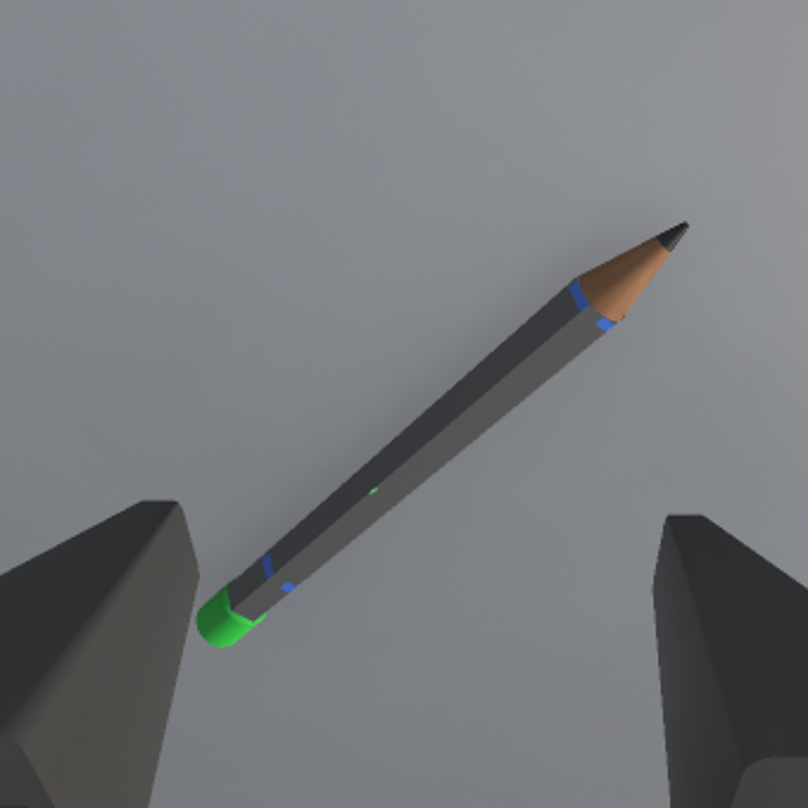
(1) Which side of the fingers is point (628, 379) on, and how far over? I need it in inches.
Solution: 1.2 to the right
(2) Along the gripper's pointing direction, how far is the fingertip plane from the pencil? I need it in inches.
Solution: 0.7
(3) teleop check: sideways distance from claw to point (167, 98)? I need it in inches.
Solution: 1.3 to the left
(4) Would moving the gripper 2 inches in its pointing direction leave it still before point (167, 98)? Reply YES or NO.
Solution: NO
(5) Let me know the depth of point (628, 379). I need it in inches.
Solution: 5.8
